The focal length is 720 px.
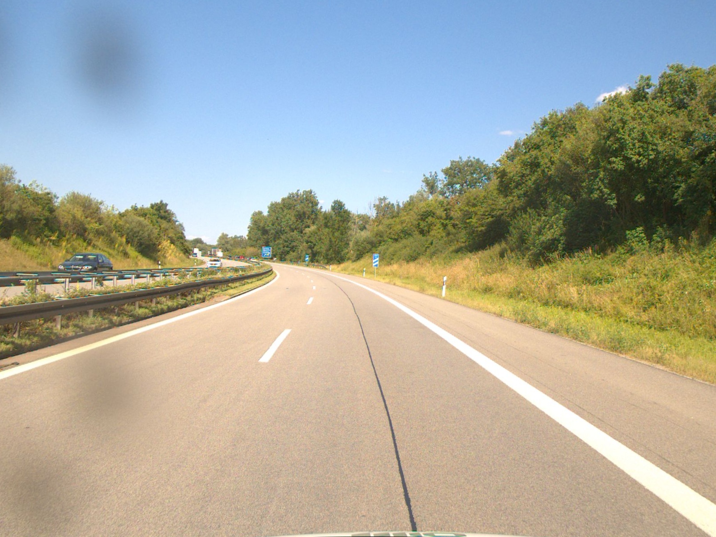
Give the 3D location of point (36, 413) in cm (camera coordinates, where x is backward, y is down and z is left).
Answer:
(-767, 146, 338)

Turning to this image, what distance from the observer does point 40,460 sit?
5.84 meters

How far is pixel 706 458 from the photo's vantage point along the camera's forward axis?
580cm

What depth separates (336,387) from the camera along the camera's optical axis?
30.6 ft

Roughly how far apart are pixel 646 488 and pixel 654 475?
0.36 meters

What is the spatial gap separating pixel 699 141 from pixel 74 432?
2548cm

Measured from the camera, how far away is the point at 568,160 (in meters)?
34.5

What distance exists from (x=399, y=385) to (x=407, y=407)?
1.44 meters

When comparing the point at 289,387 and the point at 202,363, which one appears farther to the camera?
the point at 202,363

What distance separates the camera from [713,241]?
75.2ft

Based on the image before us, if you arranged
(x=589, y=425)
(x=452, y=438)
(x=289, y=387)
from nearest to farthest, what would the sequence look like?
(x=452, y=438) < (x=589, y=425) < (x=289, y=387)

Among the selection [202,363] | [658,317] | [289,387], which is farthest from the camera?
[658,317]

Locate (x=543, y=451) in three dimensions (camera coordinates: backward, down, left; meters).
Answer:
(-6.05, 1.47, -1.56)

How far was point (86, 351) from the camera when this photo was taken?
525 inches

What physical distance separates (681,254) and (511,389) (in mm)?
19290

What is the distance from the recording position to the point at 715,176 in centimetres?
2713

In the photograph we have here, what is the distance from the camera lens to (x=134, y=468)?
5.57 metres

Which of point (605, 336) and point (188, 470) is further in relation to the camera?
point (605, 336)

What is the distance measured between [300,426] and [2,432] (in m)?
2.80

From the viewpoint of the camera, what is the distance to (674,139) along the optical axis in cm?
2621

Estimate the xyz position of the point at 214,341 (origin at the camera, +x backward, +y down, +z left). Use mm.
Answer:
(-14845, 1423, 2946)

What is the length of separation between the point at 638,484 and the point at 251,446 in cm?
314
